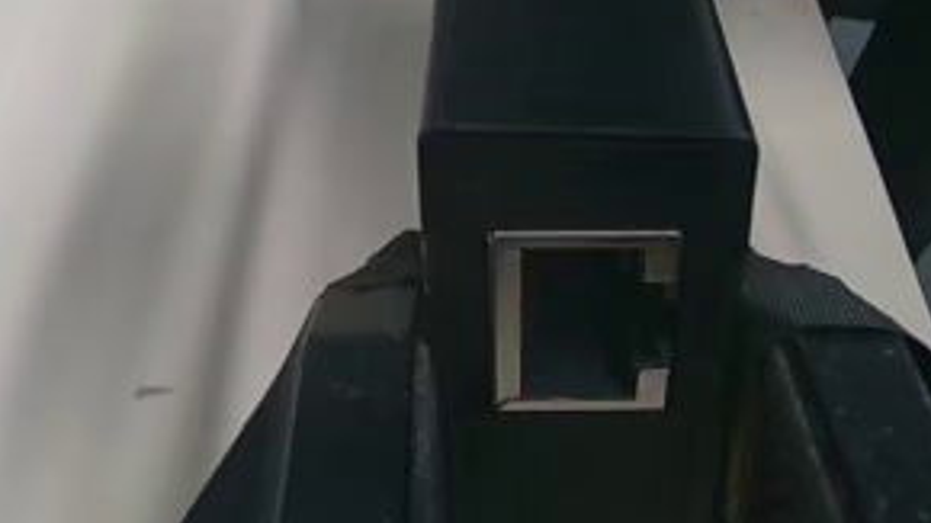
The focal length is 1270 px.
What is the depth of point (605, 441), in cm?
8.2
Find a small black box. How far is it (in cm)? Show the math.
Location: (585, 271)
Endpoints: (428, 295), (736, 295)
Size in pixels = 736 - 428 = 308 px
True size: about 1.9 cm
Distance from the camera = focal length * true size / size in pixels = 1270 * 1.9 / 308 = 7.8 cm
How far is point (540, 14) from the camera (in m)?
0.091
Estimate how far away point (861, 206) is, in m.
0.311
